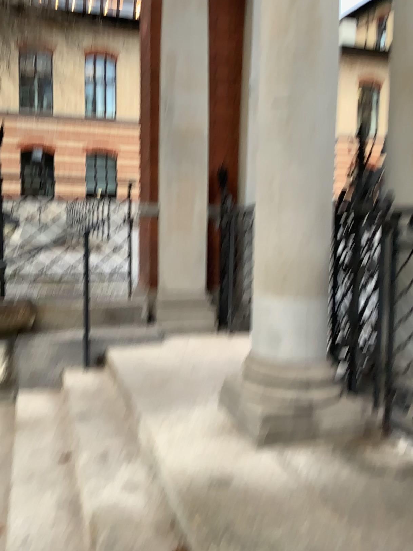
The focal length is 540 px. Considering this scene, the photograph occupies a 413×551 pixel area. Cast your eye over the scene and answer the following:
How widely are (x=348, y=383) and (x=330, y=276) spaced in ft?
1.95

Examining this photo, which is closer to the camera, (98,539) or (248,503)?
(248,503)

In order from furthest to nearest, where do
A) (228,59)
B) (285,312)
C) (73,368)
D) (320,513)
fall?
(228,59)
(73,368)
(285,312)
(320,513)

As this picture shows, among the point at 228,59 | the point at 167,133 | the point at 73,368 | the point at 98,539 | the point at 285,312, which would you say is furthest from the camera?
the point at 228,59

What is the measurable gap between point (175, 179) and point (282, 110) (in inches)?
85.8

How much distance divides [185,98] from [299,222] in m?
2.41

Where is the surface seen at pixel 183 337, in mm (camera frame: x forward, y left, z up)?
(4367, 191, -501)

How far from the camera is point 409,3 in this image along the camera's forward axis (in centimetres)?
268

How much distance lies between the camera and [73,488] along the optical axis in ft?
8.38

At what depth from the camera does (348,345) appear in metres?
2.84

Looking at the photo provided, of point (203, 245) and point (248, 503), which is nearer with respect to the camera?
point (248, 503)

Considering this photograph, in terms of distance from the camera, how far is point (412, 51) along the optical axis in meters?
2.68

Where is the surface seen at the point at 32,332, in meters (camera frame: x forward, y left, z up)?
(4.29, 1.38, -0.45)

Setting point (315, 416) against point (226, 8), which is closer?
point (315, 416)

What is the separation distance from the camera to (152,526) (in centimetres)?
208

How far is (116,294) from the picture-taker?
183 inches

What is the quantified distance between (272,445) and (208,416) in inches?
16.8

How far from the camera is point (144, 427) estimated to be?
2.71m

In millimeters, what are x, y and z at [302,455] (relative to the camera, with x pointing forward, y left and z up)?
(2380, -419, -781)

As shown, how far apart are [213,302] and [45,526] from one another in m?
2.87

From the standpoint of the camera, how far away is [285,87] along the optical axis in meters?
2.45

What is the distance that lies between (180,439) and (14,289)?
7.95 feet

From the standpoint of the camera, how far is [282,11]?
7.94 feet
